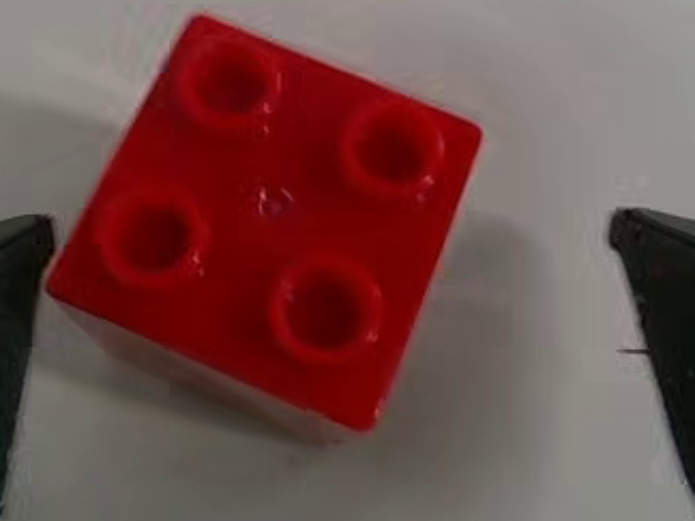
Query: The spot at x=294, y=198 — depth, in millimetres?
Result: 88 millimetres
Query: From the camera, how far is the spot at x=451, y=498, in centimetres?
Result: 10.1 centimetres
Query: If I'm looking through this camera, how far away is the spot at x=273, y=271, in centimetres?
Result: 8.6 centimetres
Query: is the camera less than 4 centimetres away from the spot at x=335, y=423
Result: No
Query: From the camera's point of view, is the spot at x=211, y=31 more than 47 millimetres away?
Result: Yes
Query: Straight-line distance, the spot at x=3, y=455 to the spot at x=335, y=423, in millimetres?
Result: 34 millimetres
